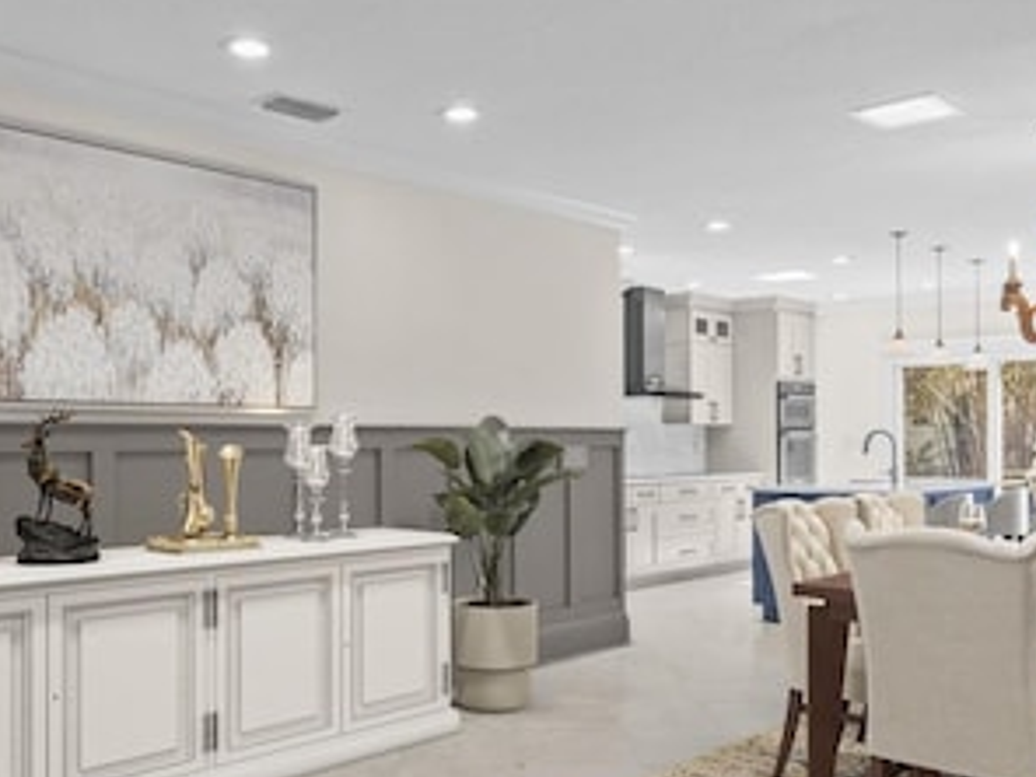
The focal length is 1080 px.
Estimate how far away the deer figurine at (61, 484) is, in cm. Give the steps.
Edge pixels: (60, 411), (79, 530)
True size ≈ 38.5 cm
Size in the image = √((79 - 60)² + (530 - 411)²) = 121 px
Depth = focal length × true size / size in the image = 1080 × 38.5 / 121 = 343.6 cm
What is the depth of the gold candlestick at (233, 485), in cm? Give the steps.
Edge pixels: (231, 443), (231, 539)
True size ≈ 35.3 cm
Size in the image = 539 - 443 = 96 px
Depth = focal length × true size / size in the image = 1080 × 35.3 / 96 = 397.1 cm
